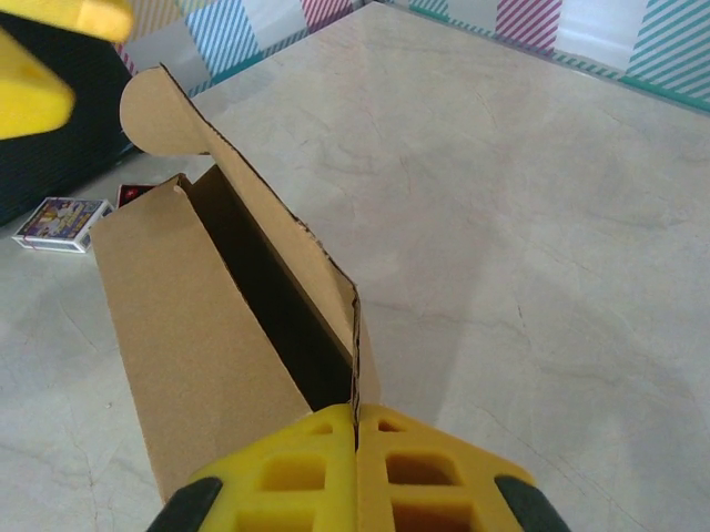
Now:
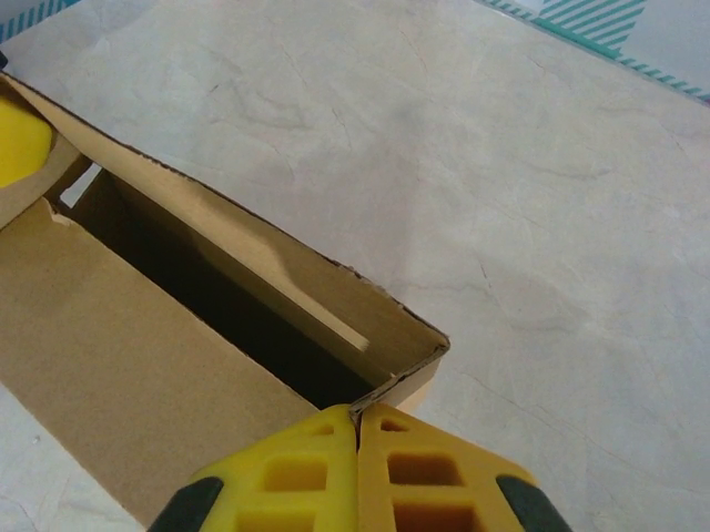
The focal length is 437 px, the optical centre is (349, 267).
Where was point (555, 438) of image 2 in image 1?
[572, 493]
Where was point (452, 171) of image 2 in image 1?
[504, 215]
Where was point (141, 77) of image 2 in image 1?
[251, 134]
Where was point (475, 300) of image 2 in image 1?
[505, 338]
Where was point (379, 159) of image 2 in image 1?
[435, 202]
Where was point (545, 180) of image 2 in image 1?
[604, 227]
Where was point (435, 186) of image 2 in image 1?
[484, 228]
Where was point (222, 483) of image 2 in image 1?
on the gripper
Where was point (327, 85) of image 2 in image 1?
[400, 139]
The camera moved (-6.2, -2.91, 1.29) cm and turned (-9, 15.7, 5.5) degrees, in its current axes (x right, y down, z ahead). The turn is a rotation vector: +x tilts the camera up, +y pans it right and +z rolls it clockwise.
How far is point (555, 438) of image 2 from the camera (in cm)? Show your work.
In image 1: (572, 493)
Lens distortion: small
Corrected for the turn = (572, 493) rotated by (9, -15.7, -5.5) degrees = (442, 382)
Parallax in x = 442 - 555 = -113 px
Pixels from centre = 442 - 349 = 93 px
Depth = (focal length · move right - pixels from centre · move ahead) / parallax = (437 · (-6.2) - 93 · 1.29) / (-113) = (-2709.4 - 119.97) / (-113) = -2829.37 / (-113) = 25.0 cm
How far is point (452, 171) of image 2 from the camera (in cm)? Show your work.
In image 1: (504, 215)
Lens distortion: small
Corrected for the turn = (504, 215) rotated by (9, -15.7, -5.5) degrees = (372, 139)
Parallax in x = 372 - 452 = -80 px
Pixels from centre = 372 - 349 = 23 px
Depth = (focal length · move right - pixels from centre · move ahead) / parallax = (437 · (-6.2) - 23 · 1.29) / (-80) = (-2709.4 - 29.67) / (-80) = -2739.07 / (-80) = 34.2 cm
